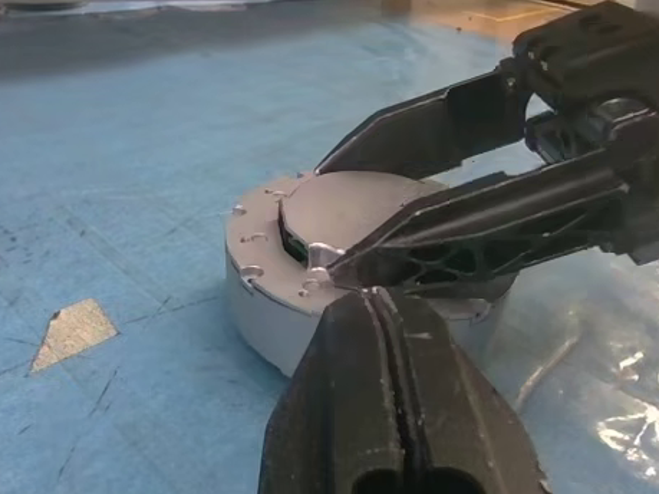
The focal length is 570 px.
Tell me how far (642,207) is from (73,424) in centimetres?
16.0

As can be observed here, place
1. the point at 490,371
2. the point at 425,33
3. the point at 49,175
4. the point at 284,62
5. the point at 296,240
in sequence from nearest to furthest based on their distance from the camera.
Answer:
the point at 296,240 < the point at 490,371 < the point at 49,175 < the point at 284,62 < the point at 425,33

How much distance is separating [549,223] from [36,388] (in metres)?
0.147

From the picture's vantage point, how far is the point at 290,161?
31.8cm

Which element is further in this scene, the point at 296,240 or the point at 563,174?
the point at 296,240

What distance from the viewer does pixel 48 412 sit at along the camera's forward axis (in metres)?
0.153

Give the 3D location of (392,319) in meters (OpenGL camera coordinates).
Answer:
(0.009, -0.011, -0.081)

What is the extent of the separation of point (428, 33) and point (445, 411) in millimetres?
658

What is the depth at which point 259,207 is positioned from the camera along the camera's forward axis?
0.186 meters

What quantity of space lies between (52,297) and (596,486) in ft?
0.607

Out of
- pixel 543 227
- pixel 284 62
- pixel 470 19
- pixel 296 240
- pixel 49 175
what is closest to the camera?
pixel 543 227

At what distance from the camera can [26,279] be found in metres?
0.204

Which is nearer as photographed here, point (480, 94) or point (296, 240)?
point (296, 240)

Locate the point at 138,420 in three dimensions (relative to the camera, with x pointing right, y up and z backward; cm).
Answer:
(-5.3, -4.9, -15.3)

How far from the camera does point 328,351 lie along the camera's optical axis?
0.244 ft

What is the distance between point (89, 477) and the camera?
136mm

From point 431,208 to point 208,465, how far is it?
8.7 centimetres

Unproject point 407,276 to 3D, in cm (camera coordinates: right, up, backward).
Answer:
(1.9, -0.8, -14.2)

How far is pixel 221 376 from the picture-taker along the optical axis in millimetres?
171

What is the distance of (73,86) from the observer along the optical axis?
0.397 m

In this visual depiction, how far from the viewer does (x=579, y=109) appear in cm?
14.9

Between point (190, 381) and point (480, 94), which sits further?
point (480, 94)

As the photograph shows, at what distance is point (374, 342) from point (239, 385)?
103 millimetres
